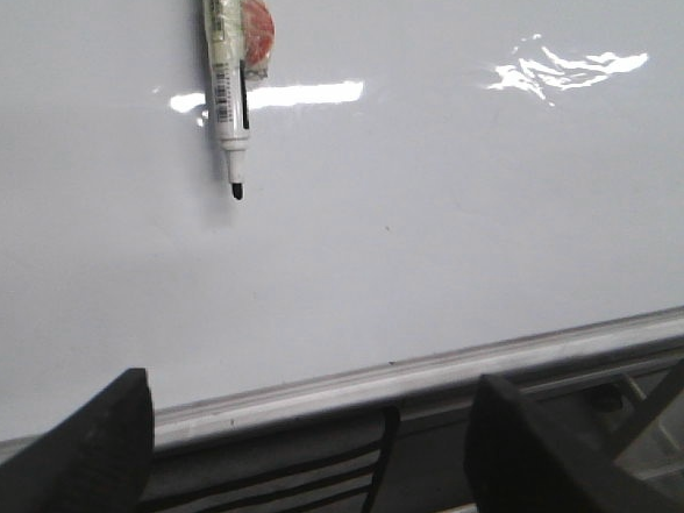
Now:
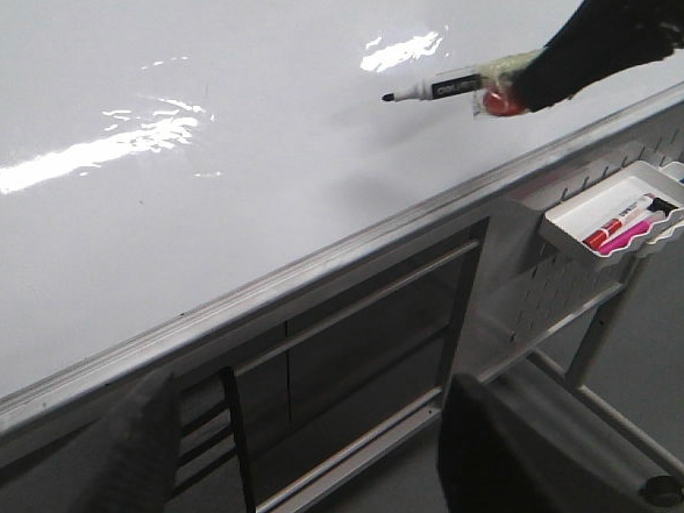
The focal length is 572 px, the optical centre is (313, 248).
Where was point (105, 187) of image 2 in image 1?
[358, 205]
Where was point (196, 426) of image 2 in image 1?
[343, 457]
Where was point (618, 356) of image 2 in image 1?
out of view
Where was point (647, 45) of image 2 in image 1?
moved
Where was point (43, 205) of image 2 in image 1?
[293, 210]
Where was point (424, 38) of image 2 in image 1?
out of view
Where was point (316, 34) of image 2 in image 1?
[647, 76]
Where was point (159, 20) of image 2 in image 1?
[476, 25]
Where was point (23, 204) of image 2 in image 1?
[274, 204]
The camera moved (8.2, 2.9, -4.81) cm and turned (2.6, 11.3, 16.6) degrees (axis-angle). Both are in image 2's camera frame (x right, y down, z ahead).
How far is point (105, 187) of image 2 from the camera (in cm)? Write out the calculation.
Same point in image 1: (358, 205)
Lens distortion: small
With the camera's turn undone = (358, 205) rotated by (-2.6, -11.3, -16.6) degrees = (236, 236)
Disparity in x = 236 - 105 = 131 px
Pixels from centre = 236 - 313 = -77 px
Depth = (focal length * move right - pixels from centre * move ahead) / disparity = (572 * 8.2 - (-77) * (-4.81)) / 131 = (4690.4 - 370.37) / 131 = 4320.03 / 131 = 33.0 cm
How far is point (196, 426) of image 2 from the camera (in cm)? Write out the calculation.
Same point in image 1: (343, 457)
Lens distortion: small
With the camera's turn undone = (343, 457) rotated by (-2.6, -11.3, -16.6) degrees = (294, 485)
Disparity in x = 294 - 196 = 98 px
Pixels from centre = 294 - 313 = -19 px
Depth = (focal length * move right - pixels from centre * move ahead) / disparity = (572 * 8.2 - (-19) * (-4.81)) / 98 = (4690.4 - 91.39) / 98 = 4599.01 / 98 = 46.9 cm
